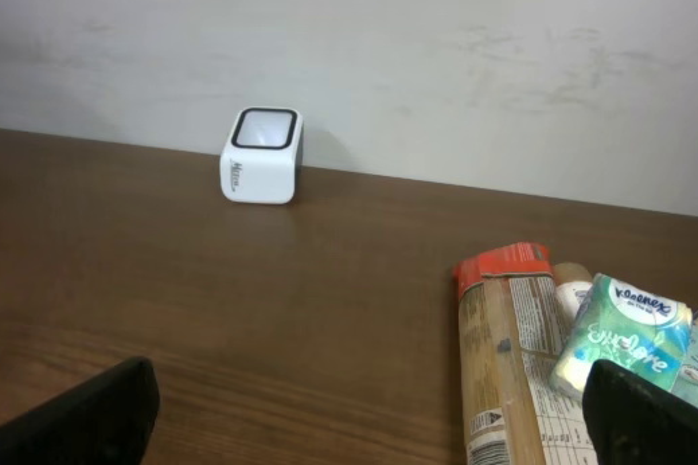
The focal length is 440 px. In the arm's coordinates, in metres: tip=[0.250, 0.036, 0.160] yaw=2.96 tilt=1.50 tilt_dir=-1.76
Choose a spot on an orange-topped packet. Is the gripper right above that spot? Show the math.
Orange-topped packet: at (526, 429)
Spot straight below the gripper: below the picture
Error right in the picture ≈ 0.091 m
Error up in the picture ≈ 0.087 m
Picture right, in the arm's axes = (cos(yaw), sin(yaw)) = (cos(2.96), sin(2.96)) = (-0.984, 0.181)
Picture up, in the arm's axes = (-sin(yaw), cos(yaw)) = (-0.181, -0.984)
Move = error right × picture right + error up × picture up = 0.091 × (-0.984, 0.181) + 0.087 × (-0.181, -0.984) = (-0.105, -0.069) m
Goal = tip + move = (0.250, 0.036) + (-0.105, -0.069) = (0.145, -0.033) m
Distance to move = √((-0.105)² + (-0.069)²) = 0.126 m
Lined up (within 0.02 m)? 0.126 ≥ 0.02, so no
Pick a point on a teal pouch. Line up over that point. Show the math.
Teal pouch: at (631, 329)
Spot straight below the gripper: below the picture
Error right in the picture ≈ 0.151 m
Error up in the picture ≈ 0.118 m
Picture right, in the arm's axes = (cos(yaw), sin(yaw)) = (cos(2.96), sin(2.96)) = (-0.984, 0.181)
Picture up, in the arm's axes = (-sin(yaw), cos(yaw)) = (-0.181, -0.984)
Move = error right × picture right + error up × picture up = 0.151 × (-0.984, 0.181) + 0.118 × (-0.181, -0.984) = (-0.170, -0.089) m
Goal = tip + move = (0.250, 0.036) + (-0.170, -0.089) = (0.080, -0.053) m
Distance to move = √((-0.170)² + (-0.089)²) = 0.192 m
Lined up already (within 0.02 m)? 0.192 ≥ 0.02, so no
